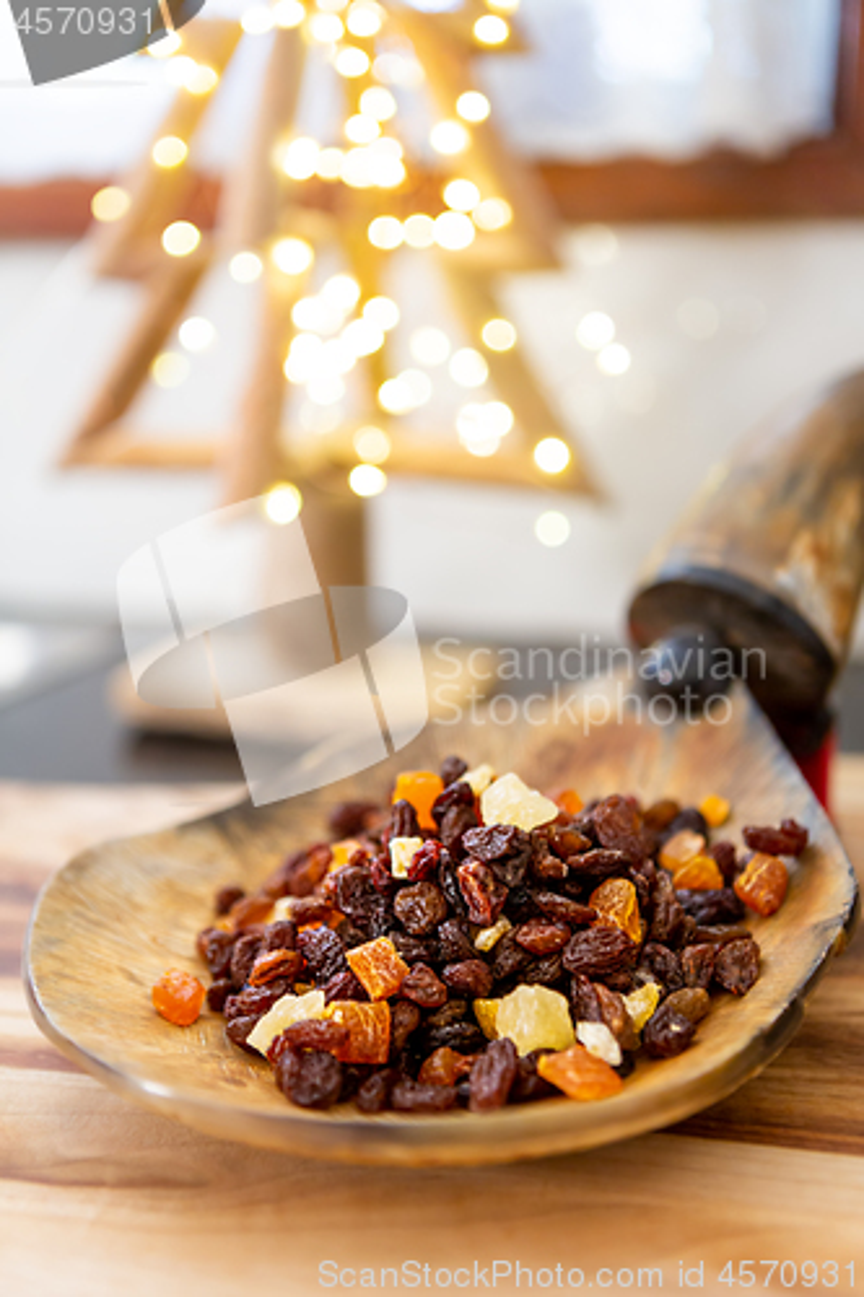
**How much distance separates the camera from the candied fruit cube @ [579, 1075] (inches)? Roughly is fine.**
about 11 inches

